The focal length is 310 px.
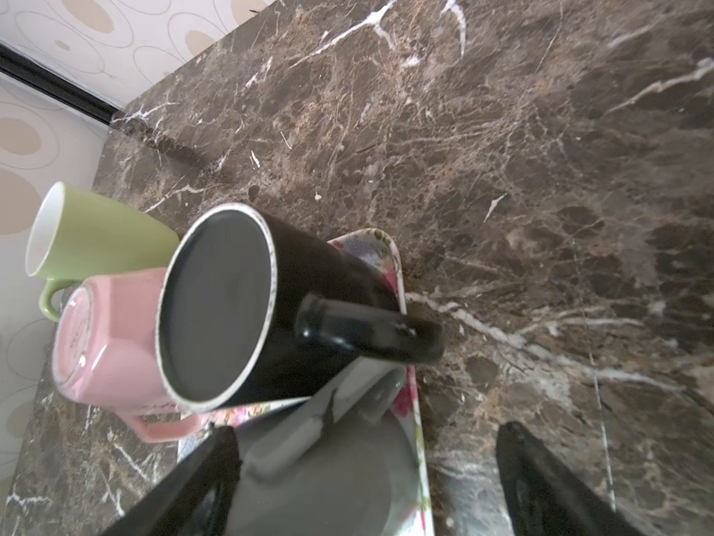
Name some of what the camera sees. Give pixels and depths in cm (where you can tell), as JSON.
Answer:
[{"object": "blurred grey mug", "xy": [320, 472]}, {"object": "green mug", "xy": [90, 237], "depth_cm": 27.9}, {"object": "black mug", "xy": [236, 312], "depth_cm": 11.7}]

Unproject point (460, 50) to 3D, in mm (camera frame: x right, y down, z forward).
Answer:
(70, -137, 200)

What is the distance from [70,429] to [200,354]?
0.465 metres

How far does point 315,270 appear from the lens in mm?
124

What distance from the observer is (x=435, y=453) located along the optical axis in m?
0.159

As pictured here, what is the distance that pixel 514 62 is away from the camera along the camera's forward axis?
0.178 meters

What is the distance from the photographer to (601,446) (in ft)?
0.404

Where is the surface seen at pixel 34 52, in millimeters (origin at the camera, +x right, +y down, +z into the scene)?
(-538, -337, 531)

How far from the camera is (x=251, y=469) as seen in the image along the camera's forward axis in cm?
10.3

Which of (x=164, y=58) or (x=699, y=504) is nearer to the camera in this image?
(x=699, y=504)

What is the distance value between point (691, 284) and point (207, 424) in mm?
316

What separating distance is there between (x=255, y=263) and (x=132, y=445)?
333mm

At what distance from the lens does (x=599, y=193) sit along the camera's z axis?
0.141m

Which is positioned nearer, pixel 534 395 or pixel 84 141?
pixel 534 395

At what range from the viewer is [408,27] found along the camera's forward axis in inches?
9.07

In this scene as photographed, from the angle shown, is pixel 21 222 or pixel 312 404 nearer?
pixel 312 404

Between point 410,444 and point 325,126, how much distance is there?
0.230 m

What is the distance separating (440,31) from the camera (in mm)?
213
